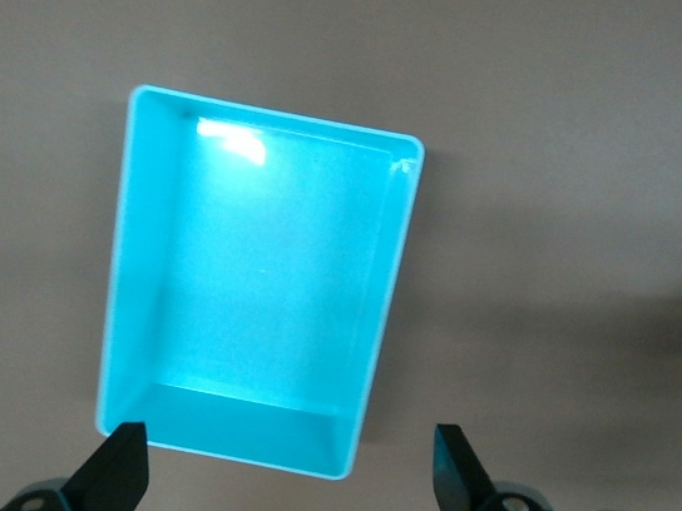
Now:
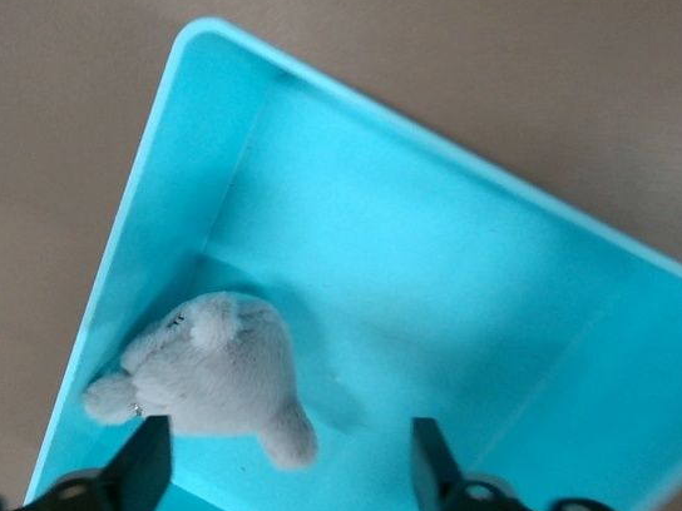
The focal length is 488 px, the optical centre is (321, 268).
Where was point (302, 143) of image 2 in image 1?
[205, 145]
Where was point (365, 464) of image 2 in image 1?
[301, 328]
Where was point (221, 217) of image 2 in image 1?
[173, 200]
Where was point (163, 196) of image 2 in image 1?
[139, 175]
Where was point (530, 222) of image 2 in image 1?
[334, 150]
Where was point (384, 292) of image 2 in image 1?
[274, 214]
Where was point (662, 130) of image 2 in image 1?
[376, 86]
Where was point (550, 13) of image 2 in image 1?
[303, 48]
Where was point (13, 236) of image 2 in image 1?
[52, 252]
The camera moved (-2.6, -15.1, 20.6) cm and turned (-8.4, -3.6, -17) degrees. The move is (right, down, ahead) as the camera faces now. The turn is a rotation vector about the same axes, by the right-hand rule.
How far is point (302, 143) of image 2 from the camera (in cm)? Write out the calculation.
In image 1: (205, 145)
Lens distortion: small
Corrected for the turn = (205, 145) rotated by (8.4, 3.6, 17) degrees = (285, 42)
Disparity in y = 42 - 143 = -101 px
Pixels from centre = 42 - 268 = -226 px
Depth = (focal length * move down - pixels from centre * move ahead) / disparity = (488 * (-15.1) - (-226) * 20.6) / (-101) = (-7368.8 - (-4655.6)) / (-101) = -2713.2 / (-101) = 26.9 cm
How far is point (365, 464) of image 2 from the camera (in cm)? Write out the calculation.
In image 1: (301, 328)
Lens distortion: small
Corrected for the turn = (301, 328) rotated by (8.4, 3.6, 17) degrees = (325, 253)
Disparity in y = 253 - 464 = -211 px
Pixels from centre = 253 - 268 = -15 px
Depth = (focal length * move down - pixels from centre * move ahead) / disparity = (488 * (-15.1) - (-15) * 20.6) / (-211) = (-7368.8 - (-309)) / (-211) = -7059.8 / (-211) = 33.5 cm
